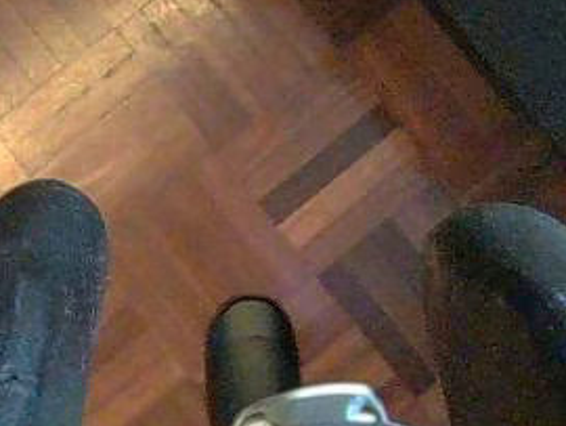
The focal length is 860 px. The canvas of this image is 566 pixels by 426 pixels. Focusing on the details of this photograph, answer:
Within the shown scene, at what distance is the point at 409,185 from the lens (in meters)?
0.68

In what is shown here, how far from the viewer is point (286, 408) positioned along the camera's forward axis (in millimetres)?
378

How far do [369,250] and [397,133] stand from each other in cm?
9.4

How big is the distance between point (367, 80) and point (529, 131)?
0.13 meters

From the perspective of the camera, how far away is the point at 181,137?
26.13 inches

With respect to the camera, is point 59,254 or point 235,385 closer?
point 59,254

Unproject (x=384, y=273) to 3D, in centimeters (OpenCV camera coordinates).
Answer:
(7.8, 4.7, 67.4)

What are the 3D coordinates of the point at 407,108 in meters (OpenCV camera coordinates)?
(0.096, -0.082, 0.675)

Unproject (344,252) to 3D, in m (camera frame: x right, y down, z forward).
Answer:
(0.047, 0.031, 0.673)

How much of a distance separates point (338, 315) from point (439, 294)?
0.57m

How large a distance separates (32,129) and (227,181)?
15.9cm

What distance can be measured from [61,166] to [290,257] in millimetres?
193

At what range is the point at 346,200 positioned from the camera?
67.2 cm

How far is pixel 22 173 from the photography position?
65.6 centimetres

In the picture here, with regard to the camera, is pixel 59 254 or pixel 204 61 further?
pixel 204 61

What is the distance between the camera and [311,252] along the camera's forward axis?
0.67m

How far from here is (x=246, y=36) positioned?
667 millimetres

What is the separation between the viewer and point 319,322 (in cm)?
67.1

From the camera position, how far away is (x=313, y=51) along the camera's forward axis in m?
0.67

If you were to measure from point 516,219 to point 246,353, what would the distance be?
0.55m
